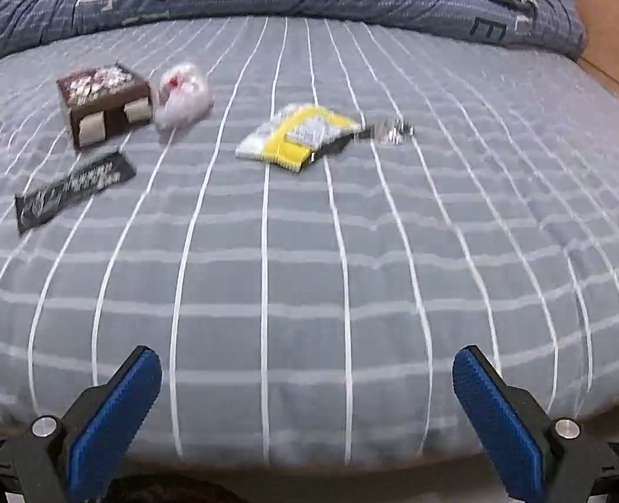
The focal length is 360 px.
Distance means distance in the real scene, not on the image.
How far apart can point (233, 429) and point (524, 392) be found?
0.490ft

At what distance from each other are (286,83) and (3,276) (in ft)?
1.275

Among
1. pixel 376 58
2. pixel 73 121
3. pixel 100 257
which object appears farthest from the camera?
pixel 376 58

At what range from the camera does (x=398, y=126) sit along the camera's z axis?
0.367 metres

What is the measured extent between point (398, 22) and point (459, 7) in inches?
7.21

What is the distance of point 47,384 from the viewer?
166 mm

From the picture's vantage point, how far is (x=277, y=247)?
0.226 m

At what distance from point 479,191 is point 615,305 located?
160 mm

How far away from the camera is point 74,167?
29.6 centimetres

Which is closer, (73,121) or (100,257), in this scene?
(100,257)

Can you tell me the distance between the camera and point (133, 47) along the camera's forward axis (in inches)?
24.16

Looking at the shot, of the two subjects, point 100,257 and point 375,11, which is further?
point 375,11

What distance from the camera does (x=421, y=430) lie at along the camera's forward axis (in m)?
0.188

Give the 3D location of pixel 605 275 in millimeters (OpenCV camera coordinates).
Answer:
(245, 20, 228)

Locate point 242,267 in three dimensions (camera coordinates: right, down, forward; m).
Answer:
(-0.040, 0.009, 0.213)

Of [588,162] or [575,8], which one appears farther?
[575,8]

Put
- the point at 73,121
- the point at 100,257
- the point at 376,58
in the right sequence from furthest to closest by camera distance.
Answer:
the point at 376,58, the point at 73,121, the point at 100,257

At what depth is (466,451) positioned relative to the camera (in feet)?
0.670

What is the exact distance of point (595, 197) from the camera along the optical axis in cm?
30.2

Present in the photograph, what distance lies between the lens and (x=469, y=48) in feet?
2.559

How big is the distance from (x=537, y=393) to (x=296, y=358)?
162 millimetres

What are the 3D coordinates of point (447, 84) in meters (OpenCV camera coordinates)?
(0.214, -0.259, 0.492)

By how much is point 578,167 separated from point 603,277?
0.628ft
